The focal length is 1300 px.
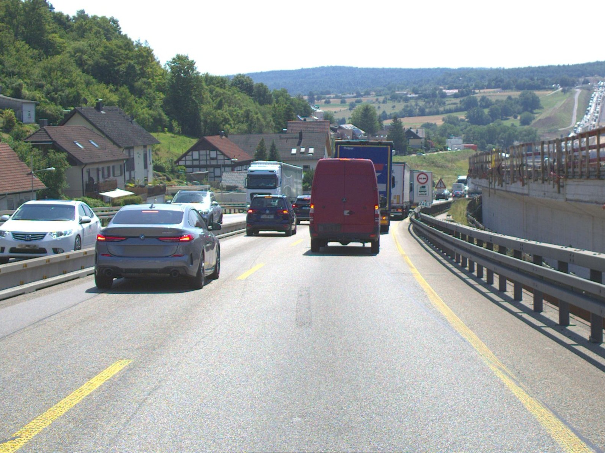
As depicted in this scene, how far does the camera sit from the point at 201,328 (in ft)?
49.5

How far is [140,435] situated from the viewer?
27.5ft

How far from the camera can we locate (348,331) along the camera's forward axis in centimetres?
1513

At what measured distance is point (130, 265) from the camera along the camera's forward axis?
67.0 feet

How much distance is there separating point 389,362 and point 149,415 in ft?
12.1

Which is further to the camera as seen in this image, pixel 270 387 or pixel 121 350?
pixel 121 350

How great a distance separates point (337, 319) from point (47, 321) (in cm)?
365

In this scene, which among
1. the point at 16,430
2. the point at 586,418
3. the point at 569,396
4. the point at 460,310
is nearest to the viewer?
the point at 16,430

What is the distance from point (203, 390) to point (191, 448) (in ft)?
7.91

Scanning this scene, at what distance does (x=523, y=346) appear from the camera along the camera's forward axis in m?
13.8

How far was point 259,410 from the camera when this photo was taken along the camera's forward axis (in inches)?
370

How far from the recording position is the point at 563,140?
49.8m

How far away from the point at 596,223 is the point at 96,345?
3815 centimetres

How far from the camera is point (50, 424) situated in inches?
345

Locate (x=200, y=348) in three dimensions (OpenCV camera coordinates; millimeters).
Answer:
(-1027, 1234, 13113)

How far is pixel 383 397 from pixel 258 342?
4175 millimetres

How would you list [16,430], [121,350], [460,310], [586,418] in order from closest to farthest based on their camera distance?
[16,430]
[586,418]
[121,350]
[460,310]

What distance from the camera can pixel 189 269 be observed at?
2059cm

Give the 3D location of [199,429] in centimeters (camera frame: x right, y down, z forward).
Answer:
(-71, 137, 884)

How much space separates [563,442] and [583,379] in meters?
3.06

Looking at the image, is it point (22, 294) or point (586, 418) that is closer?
point (586, 418)

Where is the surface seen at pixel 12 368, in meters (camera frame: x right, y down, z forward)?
(-2.57, 1.26, 11.53)

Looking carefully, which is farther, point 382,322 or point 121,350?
point 382,322
